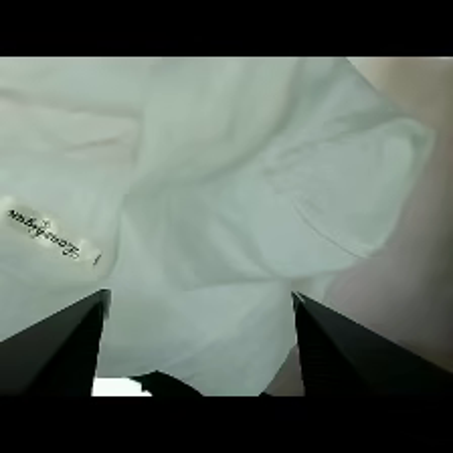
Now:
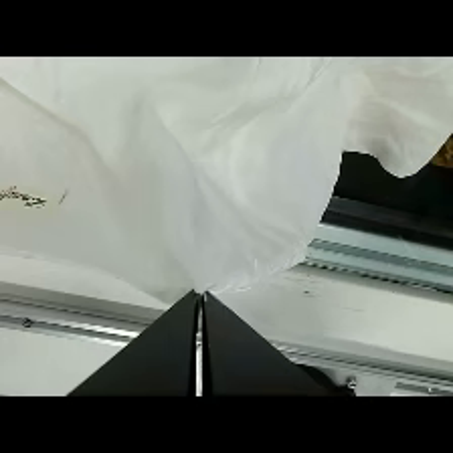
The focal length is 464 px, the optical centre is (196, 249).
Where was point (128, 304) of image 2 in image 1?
out of view
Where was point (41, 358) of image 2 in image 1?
out of view
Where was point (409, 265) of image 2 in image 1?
out of view
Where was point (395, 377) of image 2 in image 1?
out of view
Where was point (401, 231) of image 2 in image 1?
out of view
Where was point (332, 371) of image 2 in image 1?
out of view
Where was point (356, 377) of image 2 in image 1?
out of view
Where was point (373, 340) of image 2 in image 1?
out of view
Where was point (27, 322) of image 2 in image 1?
out of view
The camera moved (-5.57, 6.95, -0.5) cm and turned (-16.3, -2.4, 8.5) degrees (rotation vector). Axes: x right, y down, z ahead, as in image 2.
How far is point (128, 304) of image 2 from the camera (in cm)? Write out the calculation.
Same point in image 1: out of view, so can't triangulate
Depth by eye ~ 40.0 cm
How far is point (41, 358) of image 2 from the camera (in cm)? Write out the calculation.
Same point in image 1: out of view, so can't triangulate
Depth by eye ~ 42.7 cm
